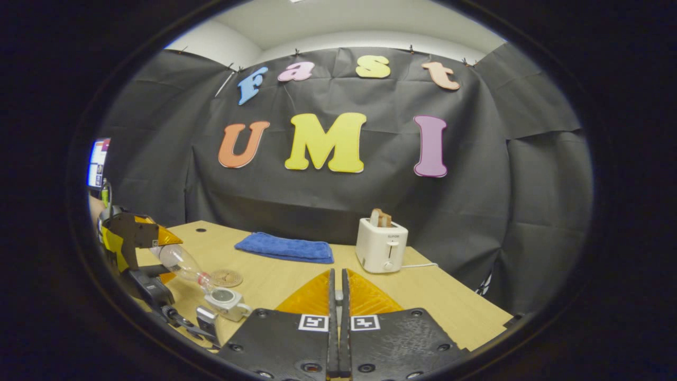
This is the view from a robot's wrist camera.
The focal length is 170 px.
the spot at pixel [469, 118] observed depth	546 mm
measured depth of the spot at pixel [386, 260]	449 mm
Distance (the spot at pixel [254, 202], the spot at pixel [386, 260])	630 mm
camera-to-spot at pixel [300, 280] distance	398 mm
